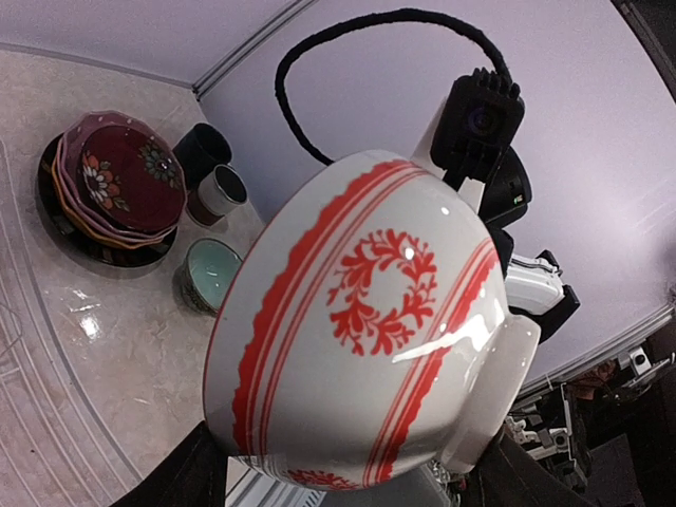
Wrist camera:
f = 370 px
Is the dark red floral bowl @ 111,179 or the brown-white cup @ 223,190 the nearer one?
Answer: The dark red floral bowl.
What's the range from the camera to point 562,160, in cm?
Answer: 64.6 cm from the camera.
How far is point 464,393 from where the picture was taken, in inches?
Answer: I'd estimate 3.0 in.
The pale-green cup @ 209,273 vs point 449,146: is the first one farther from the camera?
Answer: yes
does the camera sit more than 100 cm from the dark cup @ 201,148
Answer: no
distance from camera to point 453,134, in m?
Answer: About 0.167 m.
